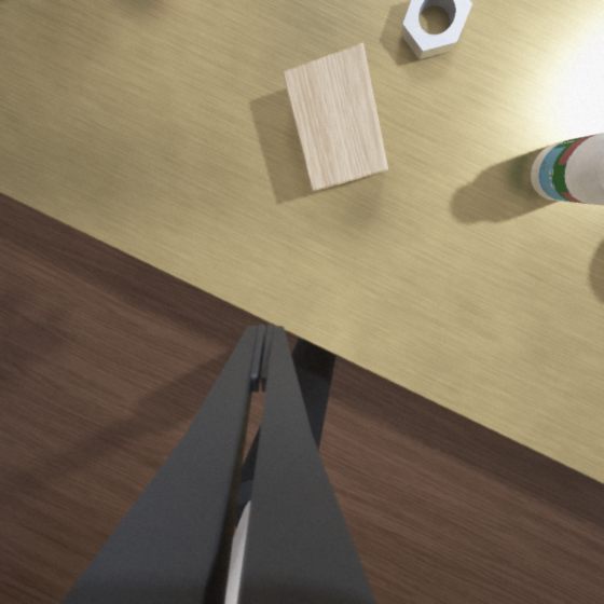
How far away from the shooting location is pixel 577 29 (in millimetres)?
261

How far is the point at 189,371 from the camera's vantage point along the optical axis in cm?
116.0

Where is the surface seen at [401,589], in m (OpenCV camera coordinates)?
(0.339, 0.975, 1.288)

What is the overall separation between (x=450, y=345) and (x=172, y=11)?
0.36 metres

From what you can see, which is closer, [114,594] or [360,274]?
[114,594]

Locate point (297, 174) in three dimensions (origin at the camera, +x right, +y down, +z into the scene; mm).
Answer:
(-4, -108, 320)

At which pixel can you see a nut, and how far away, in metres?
(438,42), 0.259 metres

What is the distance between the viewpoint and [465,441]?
3.538ft

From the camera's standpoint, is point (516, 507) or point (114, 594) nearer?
point (114, 594)

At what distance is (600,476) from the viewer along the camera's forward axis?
14.12 inches

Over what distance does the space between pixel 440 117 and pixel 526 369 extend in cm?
22.8

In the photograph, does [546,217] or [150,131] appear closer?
[546,217]

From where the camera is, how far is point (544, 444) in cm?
35.8

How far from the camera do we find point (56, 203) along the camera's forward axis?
0.36m

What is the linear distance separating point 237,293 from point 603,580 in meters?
1.51

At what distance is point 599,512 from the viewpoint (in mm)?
1077

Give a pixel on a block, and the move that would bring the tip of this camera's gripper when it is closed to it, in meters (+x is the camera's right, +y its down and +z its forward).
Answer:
(337, 118), offset (0.034, -0.134, 0.155)

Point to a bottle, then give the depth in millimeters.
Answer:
[572, 170], 232 millimeters

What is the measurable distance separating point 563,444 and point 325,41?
0.41m

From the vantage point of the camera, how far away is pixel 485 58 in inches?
10.80
